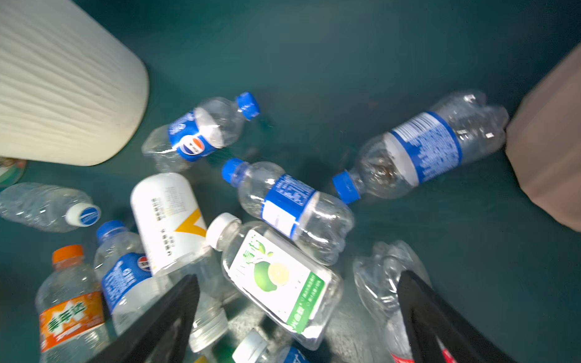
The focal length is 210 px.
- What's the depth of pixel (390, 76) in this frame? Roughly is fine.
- 26 cm
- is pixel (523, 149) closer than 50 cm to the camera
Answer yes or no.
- yes
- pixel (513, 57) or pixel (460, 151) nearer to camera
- pixel (460, 151)
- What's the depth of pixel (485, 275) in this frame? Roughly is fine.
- 21 cm
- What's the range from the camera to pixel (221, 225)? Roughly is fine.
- 25 cm
